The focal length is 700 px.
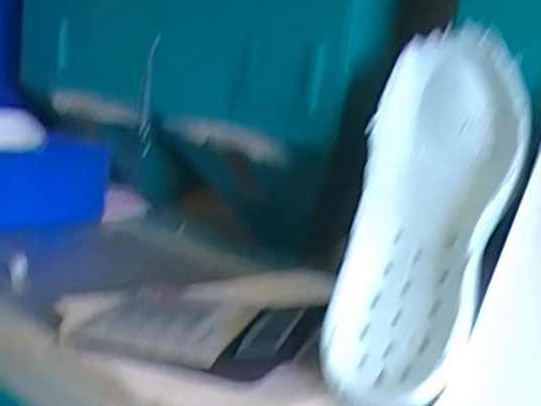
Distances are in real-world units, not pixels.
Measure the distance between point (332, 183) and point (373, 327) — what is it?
0.919 feet

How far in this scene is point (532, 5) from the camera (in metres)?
0.609

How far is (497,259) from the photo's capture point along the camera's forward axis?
1.721 ft

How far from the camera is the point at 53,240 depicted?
951mm

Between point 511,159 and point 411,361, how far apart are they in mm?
180

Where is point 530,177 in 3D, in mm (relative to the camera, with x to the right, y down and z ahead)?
(199, -19, 541)

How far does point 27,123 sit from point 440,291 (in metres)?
0.876

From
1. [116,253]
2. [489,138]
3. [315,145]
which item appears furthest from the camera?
[116,253]

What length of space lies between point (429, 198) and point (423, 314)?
0.107 metres

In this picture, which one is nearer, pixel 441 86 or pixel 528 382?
pixel 528 382

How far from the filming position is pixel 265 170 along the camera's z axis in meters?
0.869

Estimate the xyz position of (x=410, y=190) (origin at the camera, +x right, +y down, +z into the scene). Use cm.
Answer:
(11.6, -1.0, 58.7)

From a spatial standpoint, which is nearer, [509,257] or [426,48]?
[509,257]

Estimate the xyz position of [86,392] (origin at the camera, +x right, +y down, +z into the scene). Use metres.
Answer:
(-0.133, 0.137, 0.500)

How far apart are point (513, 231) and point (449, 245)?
0.157ft

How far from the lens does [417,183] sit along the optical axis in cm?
58.9

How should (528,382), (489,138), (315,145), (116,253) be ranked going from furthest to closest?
(116,253)
(315,145)
(489,138)
(528,382)

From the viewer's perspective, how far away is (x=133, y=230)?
106.3 centimetres

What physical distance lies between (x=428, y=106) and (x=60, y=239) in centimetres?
55.2

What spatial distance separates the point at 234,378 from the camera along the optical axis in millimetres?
507

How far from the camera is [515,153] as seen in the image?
0.559 m

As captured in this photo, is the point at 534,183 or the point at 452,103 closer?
the point at 534,183

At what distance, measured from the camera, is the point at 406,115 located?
0.632 m
